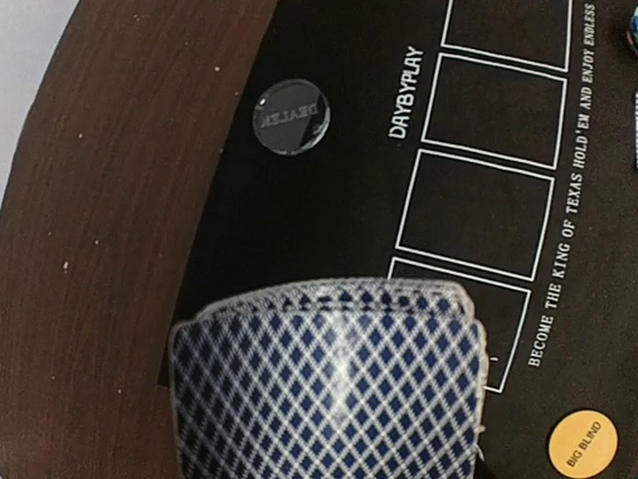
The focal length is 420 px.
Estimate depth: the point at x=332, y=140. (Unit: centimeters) 30.5 cm
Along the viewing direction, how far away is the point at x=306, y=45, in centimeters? 32.0 cm
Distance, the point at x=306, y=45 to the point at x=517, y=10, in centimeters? 17.1 cm
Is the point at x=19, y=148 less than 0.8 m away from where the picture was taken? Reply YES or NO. YES
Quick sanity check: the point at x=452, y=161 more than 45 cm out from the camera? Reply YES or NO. NO
